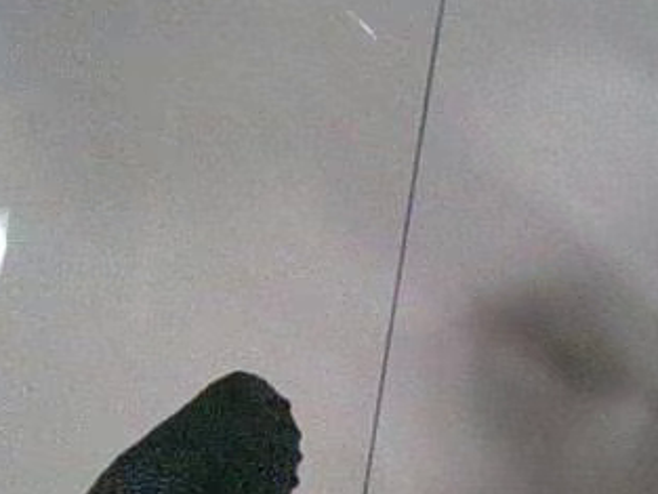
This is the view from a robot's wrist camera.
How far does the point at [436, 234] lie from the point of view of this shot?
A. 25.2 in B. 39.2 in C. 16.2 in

A. 25.2 in

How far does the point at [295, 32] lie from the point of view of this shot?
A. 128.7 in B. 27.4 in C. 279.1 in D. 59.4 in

B. 27.4 in

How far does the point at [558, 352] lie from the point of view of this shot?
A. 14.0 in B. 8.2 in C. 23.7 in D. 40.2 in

C. 23.7 in

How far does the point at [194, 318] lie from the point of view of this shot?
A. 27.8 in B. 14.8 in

A. 27.8 in

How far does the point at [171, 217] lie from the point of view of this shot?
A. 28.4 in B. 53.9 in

A. 28.4 in

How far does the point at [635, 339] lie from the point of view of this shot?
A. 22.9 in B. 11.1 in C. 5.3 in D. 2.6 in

A. 22.9 in

